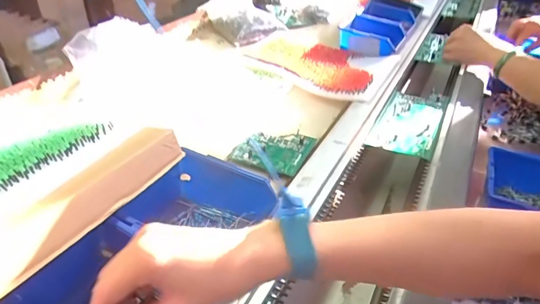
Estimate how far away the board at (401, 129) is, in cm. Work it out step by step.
Edges: (378, 116), (439, 132)
True size ≈ 10.1 cm
Apparent size = sqrt((439 - 378)^2 + (132 - 116)^2) = 63 px
Focal length ≈ 400 px
Depth = focal length * true size / apparent size = 400 * 10.1 / 63 = 64.1 cm
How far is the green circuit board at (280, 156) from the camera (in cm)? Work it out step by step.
Edges: (227, 158), (317, 140)
True size ≈ 13.2 cm
Apparent size = sqrt((317 - 227)^2 + (158 - 140)^2) = 92 px
Depth = focal length * true size / apparent size = 400 * 13.2 / 92 = 57.4 cm
